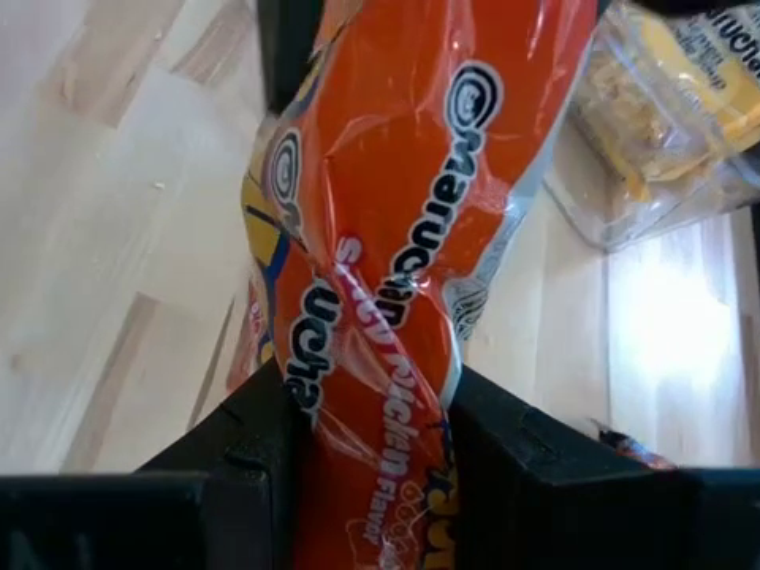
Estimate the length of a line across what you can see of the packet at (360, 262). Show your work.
True size ~ 3.9 cm
Endpoints: (247, 233), (484, 295)
Size in pixels = sqrt((484 - 247)**2 + (295 - 233)**2) = 245 px
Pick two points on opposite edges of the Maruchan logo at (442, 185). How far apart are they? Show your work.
True size ~ 3.6 cm
Endpoints: (392, 325), (486, 64)
Size in pixels = sqrt((486 - 392)**2 + (325 - 64)**2) = 277 px
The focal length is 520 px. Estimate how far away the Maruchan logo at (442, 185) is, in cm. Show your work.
Distance = focal length * true size / size in pixels = 520 * 3.6 / 277 = 6.8 cm
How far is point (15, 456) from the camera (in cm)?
20.8
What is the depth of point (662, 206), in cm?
37.6
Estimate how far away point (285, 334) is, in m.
0.08
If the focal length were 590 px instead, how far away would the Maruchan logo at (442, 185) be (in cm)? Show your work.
Distance = focal length * true size / size in pixels = 590 * 3.6 / 277 = 7.7 cm
